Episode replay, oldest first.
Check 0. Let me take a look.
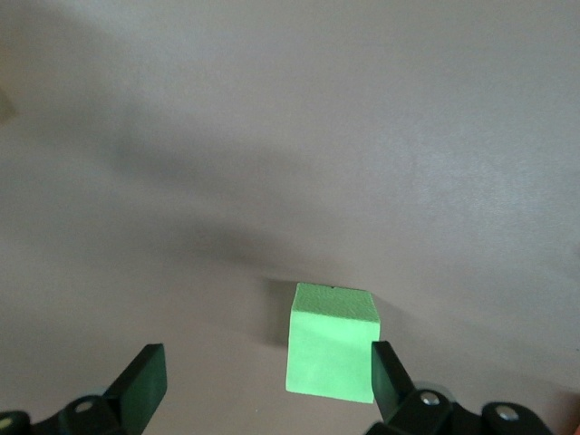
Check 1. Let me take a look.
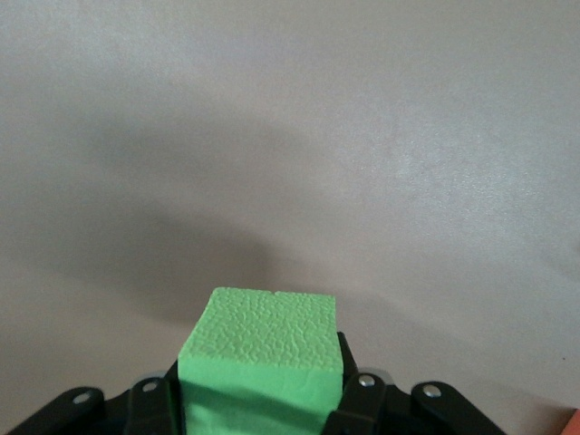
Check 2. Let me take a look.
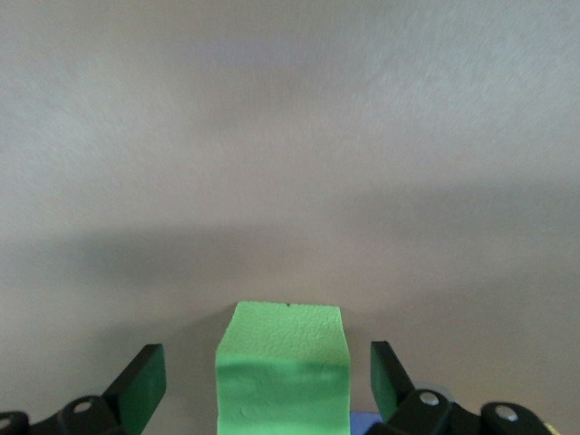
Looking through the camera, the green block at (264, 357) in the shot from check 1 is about 12.4 centimeters away.
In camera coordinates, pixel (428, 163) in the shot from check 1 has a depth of 21.7 centimeters.
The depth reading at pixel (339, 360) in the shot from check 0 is 23.5 centimeters.
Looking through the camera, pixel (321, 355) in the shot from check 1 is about 12.8 centimeters away.
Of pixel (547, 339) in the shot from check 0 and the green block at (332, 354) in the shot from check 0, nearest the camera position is the green block at (332, 354) in the shot from check 0.
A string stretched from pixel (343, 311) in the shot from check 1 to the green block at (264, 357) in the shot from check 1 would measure 12.2 centimeters.
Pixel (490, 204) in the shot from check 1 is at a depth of 22.0 centimeters.
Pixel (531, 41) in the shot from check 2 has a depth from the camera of 17.7 centimeters.
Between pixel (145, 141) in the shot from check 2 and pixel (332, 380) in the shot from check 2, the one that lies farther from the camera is pixel (145, 141) in the shot from check 2.
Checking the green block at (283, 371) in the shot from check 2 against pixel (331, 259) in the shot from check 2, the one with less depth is the green block at (283, 371) in the shot from check 2.
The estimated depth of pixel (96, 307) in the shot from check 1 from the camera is 24.3 centimeters.
